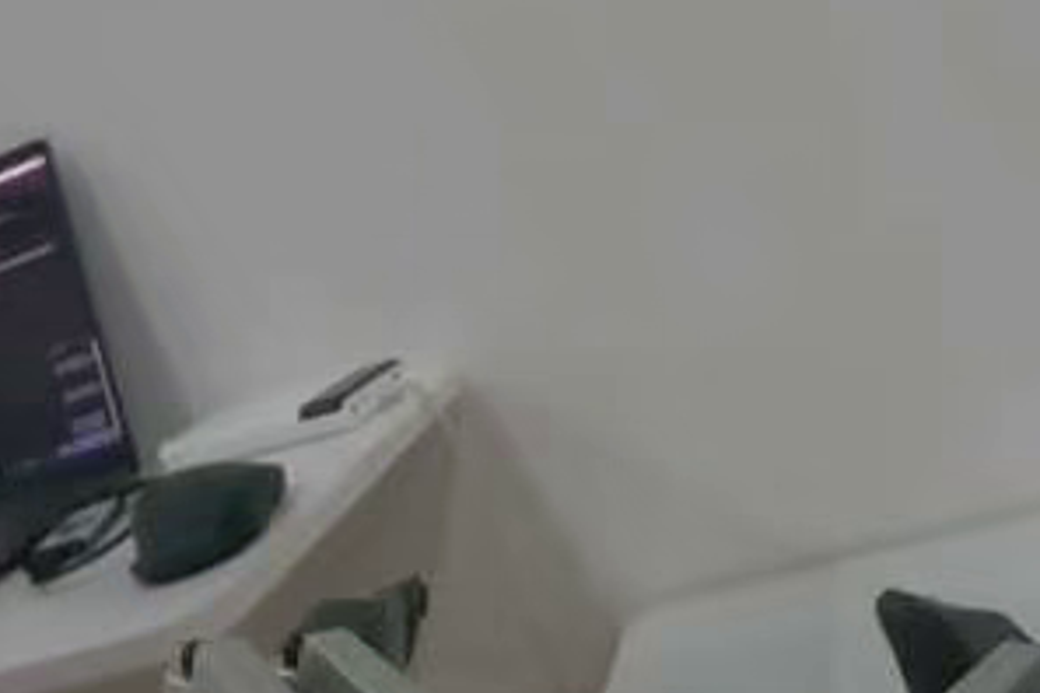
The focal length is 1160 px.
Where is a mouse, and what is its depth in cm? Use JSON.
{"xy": [204, 512], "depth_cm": 57.0}
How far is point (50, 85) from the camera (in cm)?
82.8
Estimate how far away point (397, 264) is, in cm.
80.4
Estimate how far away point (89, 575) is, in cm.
62.0
